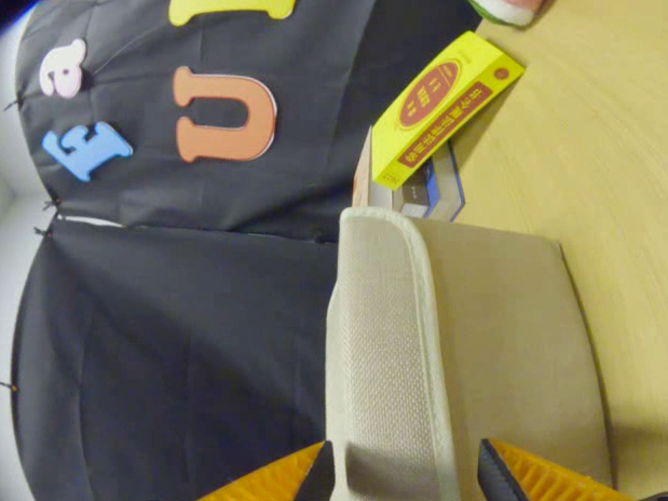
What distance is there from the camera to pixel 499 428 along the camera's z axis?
0.441ft

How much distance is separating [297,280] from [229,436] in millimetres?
594

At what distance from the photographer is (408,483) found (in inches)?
4.28

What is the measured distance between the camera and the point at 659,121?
5.59 inches

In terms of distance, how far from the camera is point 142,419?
85.0 centimetres

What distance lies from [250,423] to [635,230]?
3.441ft

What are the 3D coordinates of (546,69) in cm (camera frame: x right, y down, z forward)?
(21.7, -24.8, 28.6)

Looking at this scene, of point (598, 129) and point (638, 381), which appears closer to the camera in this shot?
point (638, 381)

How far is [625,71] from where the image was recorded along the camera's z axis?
171 millimetres

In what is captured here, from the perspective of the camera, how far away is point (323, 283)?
1.048 metres

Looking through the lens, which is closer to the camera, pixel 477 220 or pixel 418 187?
pixel 477 220

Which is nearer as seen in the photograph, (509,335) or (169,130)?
(509,335)

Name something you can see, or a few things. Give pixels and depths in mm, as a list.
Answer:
- yellow carton (441, 106): 377 mm
- blue-and-white box (434, 192): 462 mm
- beige fabric storage box (522, 348): 167 mm

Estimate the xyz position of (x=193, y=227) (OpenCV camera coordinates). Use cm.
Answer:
(-51.3, -10.7, 118.6)

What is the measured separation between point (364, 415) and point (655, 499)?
0.392 ft

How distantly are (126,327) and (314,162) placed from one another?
844 mm

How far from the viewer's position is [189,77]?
70.9 centimetres

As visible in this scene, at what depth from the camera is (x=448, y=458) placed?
113 millimetres
